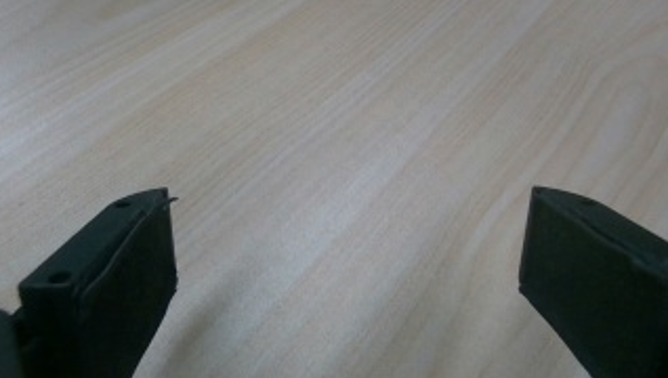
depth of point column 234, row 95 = 160 mm
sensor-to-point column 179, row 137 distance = 147 mm
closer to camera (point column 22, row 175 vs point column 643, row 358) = point column 643, row 358
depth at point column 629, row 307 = 70 mm
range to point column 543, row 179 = 148 mm
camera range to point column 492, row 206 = 140 mm
